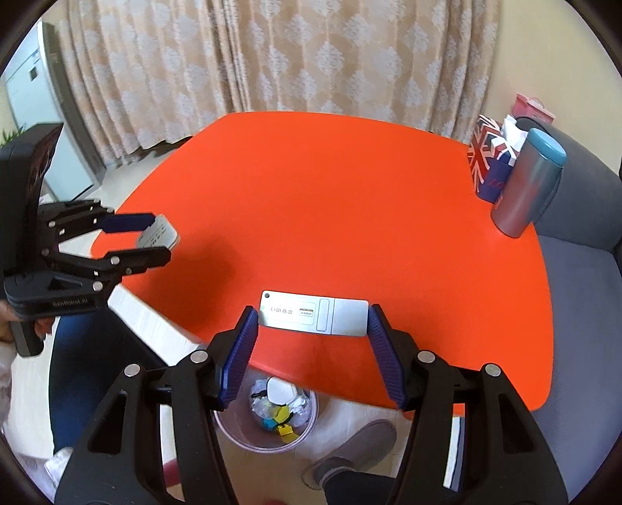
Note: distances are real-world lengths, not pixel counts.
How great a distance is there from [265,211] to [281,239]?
0.056 metres

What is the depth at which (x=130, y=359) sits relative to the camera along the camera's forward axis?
272 mm

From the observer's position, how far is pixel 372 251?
0.867 feet

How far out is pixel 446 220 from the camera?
0.945 feet

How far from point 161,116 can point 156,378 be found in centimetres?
162.1

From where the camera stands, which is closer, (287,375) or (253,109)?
(287,375)

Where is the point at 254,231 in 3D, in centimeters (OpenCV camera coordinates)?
(-7.1, -2.5, 29.3)

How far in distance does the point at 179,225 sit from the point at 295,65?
106.4 cm

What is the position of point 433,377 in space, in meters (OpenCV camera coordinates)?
(0.040, 0.041, 0.063)

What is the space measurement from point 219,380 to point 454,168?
1.500 feet

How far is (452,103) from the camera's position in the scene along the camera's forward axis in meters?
0.889

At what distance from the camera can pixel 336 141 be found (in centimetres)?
41.6

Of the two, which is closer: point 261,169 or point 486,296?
point 486,296

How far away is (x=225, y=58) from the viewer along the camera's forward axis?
2.678ft

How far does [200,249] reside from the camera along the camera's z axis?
0.281 metres

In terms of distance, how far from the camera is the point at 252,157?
1.308 feet

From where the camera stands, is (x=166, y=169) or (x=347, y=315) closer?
(x=347, y=315)
